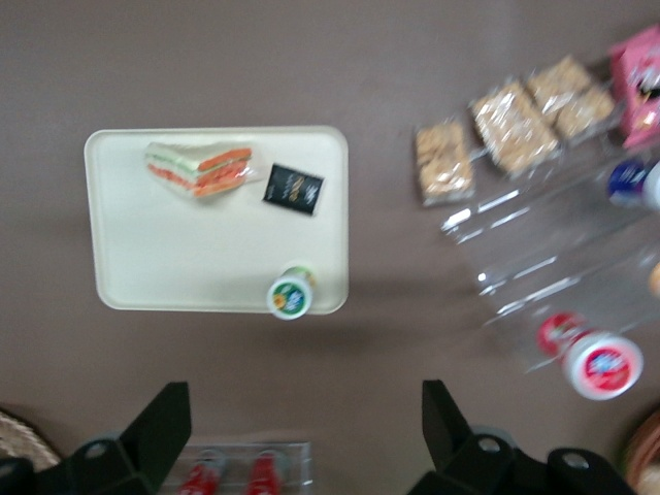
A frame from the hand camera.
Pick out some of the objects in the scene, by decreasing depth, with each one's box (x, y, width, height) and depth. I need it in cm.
clear plastic container: [159, 442, 153, 53], 63.9 cm
woven basket: [0, 410, 61, 61], 63.1 cm
red bottle: [245, 451, 44, 44], 59.7 cm
white rectangular tray: [85, 127, 264, 188], 59.4 cm
clear plastic container: [487, 240, 173, 130], 56.1 cm
clear plastic container: [485, 216, 175, 99], 56.1 cm
clear plastic container: [451, 159, 200, 135], 55.7 cm
clear plastic container: [440, 132, 186, 106], 55.2 cm
black packet: [263, 164, 61, 50], 54.0 cm
wrapped cracker pack: [415, 122, 59, 84], 50.4 cm
wrapped cracker pack: [470, 81, 89, 97], 50.0 cm
wrapped cracker pack: [526, 56, 89, 84], 48.9 cm
wrapped sandwich: [144, 142, 116, 55], 48.4 cm
pink snack bag: [609, 24, 51, 123], 45.6 cm

